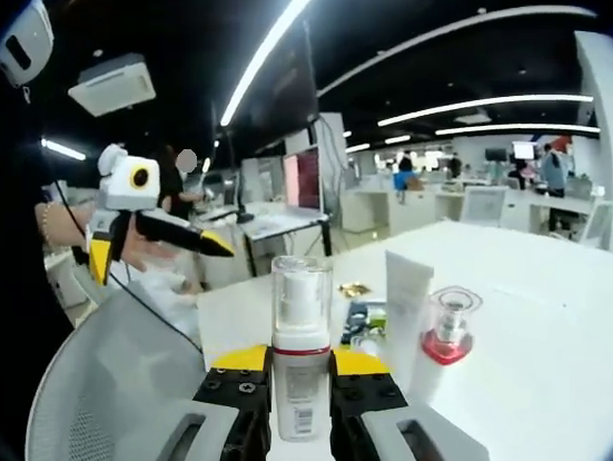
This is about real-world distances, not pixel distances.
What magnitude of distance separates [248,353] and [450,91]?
201.97 inches

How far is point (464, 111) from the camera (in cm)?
414.4

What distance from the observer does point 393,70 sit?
9.533 feet

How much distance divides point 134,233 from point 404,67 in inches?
155.77

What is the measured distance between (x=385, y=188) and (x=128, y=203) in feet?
11.021

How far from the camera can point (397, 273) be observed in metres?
0.188

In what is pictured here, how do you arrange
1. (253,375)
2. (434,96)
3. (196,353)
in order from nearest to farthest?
(253,375) < (196,353) < (434,96)

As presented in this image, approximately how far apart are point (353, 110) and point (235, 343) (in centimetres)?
555.4

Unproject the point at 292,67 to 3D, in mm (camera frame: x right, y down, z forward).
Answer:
(-45, -525, 621)

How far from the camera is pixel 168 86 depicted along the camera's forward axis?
2.386m

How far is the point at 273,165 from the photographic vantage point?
540.1 cm

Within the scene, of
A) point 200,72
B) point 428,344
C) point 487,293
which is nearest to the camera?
point 428,344

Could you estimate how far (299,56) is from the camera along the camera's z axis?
0.569 meters

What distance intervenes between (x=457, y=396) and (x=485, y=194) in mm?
1742

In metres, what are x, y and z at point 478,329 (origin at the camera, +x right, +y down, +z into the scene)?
(0.295, 0.164, 0.293)

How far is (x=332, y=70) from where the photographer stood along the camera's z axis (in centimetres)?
308.6

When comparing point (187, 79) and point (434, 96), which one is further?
point (434, 96)

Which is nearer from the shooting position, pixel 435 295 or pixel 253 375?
pixel 253 375

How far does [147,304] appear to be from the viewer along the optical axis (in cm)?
30.4

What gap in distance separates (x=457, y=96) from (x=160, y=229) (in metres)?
5.388

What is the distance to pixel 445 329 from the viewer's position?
0.143 metres

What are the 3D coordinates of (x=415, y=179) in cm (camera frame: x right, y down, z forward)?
(142.3, -67.1, 278.7)
